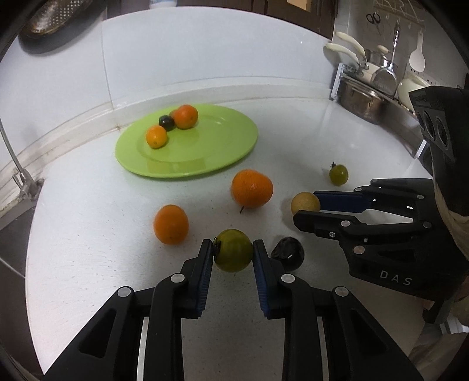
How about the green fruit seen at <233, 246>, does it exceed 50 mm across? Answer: No
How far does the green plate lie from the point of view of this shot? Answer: 265 mm
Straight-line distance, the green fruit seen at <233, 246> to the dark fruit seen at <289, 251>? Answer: 47 mm
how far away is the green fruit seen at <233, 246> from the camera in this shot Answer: 110 mm
